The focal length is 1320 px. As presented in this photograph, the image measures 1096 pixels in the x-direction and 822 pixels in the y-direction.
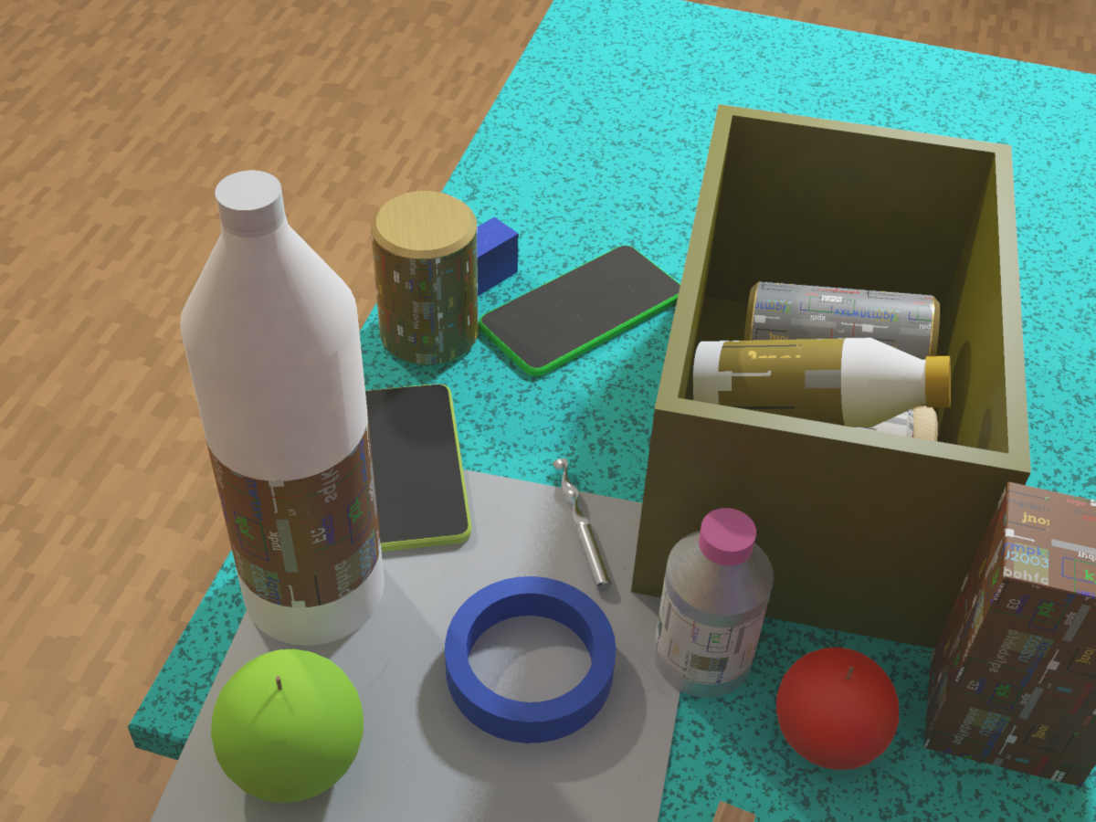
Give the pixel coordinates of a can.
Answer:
(426, 277)

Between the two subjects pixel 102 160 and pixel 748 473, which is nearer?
pixel 748 473

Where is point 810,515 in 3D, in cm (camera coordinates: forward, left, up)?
(75.4, -15.0, -6.0)

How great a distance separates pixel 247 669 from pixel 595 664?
200 mm

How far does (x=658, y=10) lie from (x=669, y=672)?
0.785 metres

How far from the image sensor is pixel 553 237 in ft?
3.561

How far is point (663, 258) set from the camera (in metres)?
1.071

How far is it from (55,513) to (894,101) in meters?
1.296

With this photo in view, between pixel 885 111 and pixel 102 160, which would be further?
pixel 102 160

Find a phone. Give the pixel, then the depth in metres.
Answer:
(417, 468), 0.897 metres

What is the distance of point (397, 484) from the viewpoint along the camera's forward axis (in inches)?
34.88

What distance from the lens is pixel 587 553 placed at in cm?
85.0

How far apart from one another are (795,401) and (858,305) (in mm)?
119

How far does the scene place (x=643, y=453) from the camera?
92.5 cm

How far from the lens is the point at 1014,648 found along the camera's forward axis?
68.8cm

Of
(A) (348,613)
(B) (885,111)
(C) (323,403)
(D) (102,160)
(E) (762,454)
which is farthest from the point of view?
(D) (102,160)

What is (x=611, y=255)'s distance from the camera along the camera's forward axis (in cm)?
105.9

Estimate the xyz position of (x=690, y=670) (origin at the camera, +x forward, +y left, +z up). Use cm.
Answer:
(77.4, -8.3, -15.2)

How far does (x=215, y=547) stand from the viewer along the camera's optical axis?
1.859m
